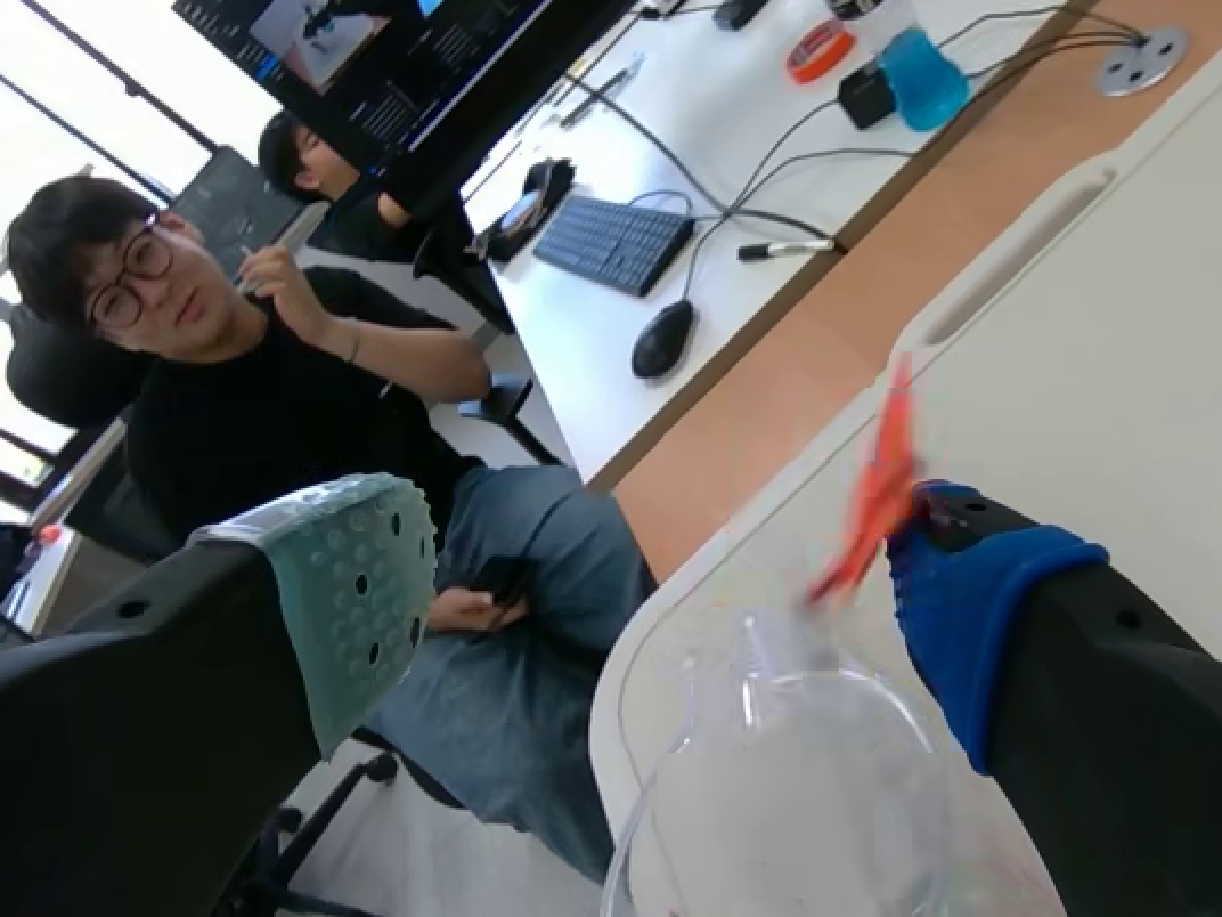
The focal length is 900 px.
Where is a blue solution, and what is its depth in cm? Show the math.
Location: (929, 87)
Opposite edges: (888, 48), (952, 116)
Span in pixels = sqrt((952 - 888)^2 + (116 - 48)^2) = 93 px
Real span ≈ 8.8 cm
Depth = focal length * real span / span in pixels = 900 * 8.8 / 93 = 85.2 cm
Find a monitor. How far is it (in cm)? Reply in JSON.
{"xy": [406, 53], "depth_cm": 112.1}
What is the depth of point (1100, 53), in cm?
76.8
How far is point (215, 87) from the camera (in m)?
2.824
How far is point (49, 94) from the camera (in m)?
2.682
